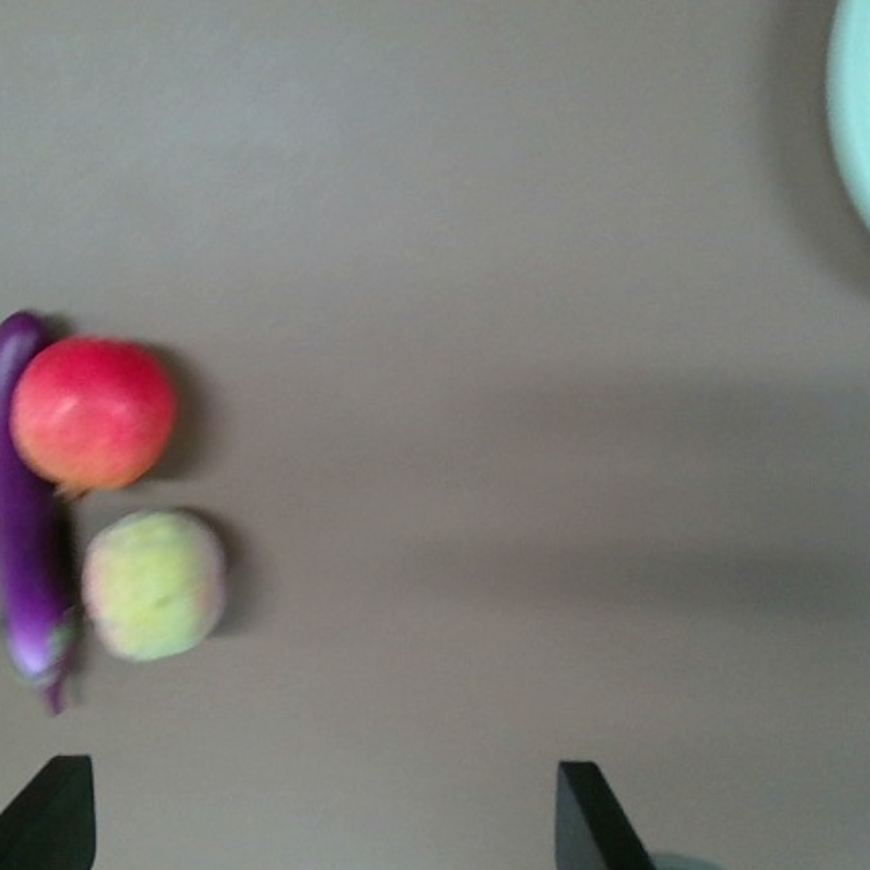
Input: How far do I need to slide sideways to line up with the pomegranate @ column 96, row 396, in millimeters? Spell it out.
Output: one hundred twenty-four millimetres left
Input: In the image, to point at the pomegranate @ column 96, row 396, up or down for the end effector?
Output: up
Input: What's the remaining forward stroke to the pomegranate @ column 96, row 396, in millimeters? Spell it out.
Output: two hundred twenty-three millimetres
